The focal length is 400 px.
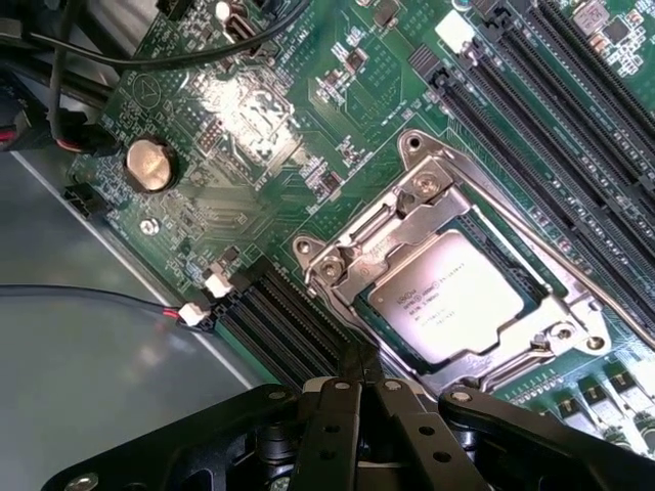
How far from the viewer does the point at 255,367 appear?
18.6 centimetres

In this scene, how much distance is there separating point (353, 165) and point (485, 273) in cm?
5.9

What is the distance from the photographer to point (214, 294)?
6.17 inches

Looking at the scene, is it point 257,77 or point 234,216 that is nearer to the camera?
point 257,77

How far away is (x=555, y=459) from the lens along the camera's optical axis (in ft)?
0.27

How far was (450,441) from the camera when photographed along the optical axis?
82mm

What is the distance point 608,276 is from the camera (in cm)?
13.0

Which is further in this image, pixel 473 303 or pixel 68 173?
pixel 68 173

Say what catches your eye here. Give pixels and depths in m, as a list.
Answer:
- motherboard (255, 113): 0.147 m

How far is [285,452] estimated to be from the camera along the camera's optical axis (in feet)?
0.33

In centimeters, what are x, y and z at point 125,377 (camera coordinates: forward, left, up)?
(14.6, 7.4, -4.7)

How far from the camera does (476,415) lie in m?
0.10

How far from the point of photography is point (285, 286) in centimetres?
16.4

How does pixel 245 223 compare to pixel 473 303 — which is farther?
pixel 245 223

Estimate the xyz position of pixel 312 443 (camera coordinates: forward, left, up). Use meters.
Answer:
(0.082, 0.003, -0.039)

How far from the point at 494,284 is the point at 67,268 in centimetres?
16.1

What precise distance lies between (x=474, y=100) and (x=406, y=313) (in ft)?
0.25
